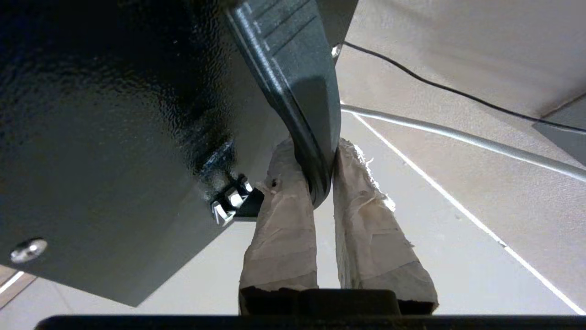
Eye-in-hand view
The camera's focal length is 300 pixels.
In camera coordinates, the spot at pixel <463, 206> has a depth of 45.3 cm.
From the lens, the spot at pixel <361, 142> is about 50.8 cm away.
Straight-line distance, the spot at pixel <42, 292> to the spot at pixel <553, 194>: 72.6 cm.
